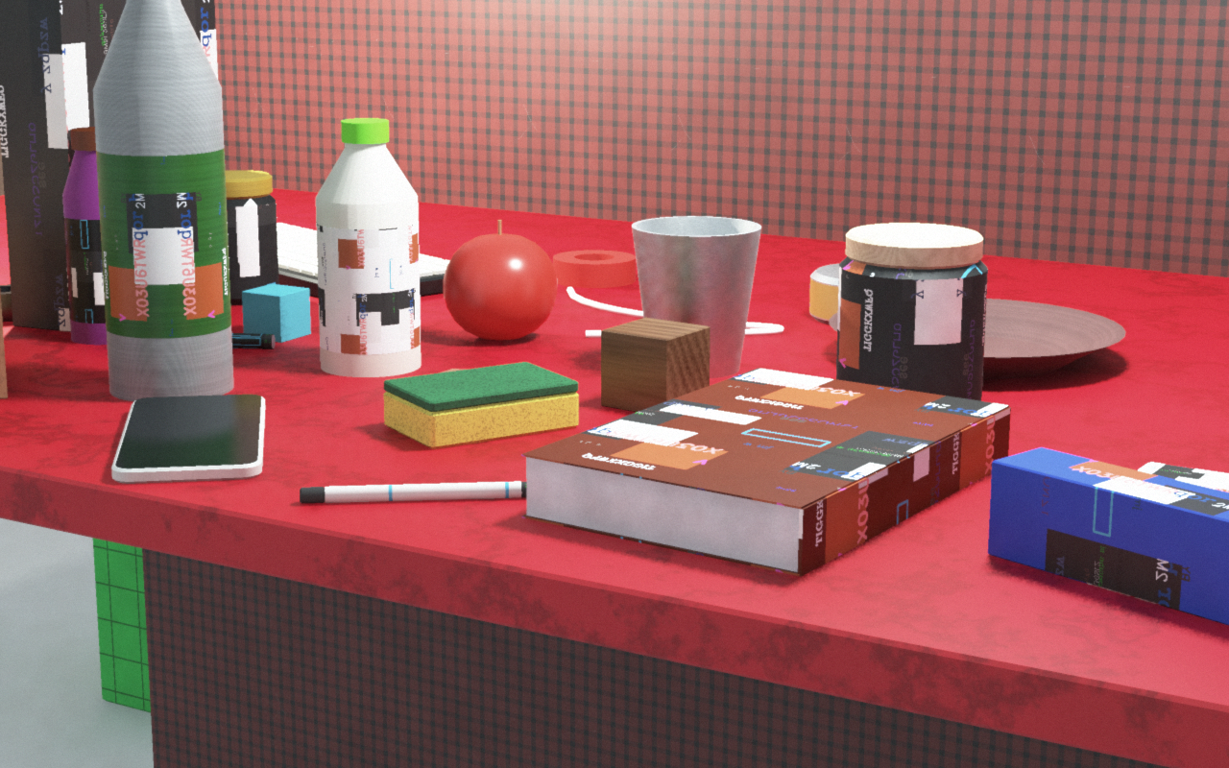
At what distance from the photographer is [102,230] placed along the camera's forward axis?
122.9 centimetres

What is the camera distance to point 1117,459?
111.6cm

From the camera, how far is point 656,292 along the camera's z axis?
1289 millimetres

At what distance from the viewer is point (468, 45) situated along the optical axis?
1.984 m

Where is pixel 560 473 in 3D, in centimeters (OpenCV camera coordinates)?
(-2.6, 4.4, 99.1)

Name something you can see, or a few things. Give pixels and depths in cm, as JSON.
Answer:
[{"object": "jar", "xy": [913, 309], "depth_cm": 117.3}, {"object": "bottle", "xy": [368, 259], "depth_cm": 128.3}]

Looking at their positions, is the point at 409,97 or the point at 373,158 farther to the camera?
the point at 409,97

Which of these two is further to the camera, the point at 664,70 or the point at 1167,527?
the point at 664,70

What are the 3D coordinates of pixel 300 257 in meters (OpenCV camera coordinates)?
(-0.253, -0.101, 1.634)

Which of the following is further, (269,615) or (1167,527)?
(269,615)

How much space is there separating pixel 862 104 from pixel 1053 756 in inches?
23.87

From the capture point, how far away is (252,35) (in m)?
2.118

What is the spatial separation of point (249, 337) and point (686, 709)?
79.2 cm

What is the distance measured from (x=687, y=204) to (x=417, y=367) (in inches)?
24.63

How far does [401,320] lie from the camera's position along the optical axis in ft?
4.271

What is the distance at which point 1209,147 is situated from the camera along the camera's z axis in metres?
1.643

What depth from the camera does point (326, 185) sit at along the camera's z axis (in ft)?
4.237

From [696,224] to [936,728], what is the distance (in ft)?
2.362
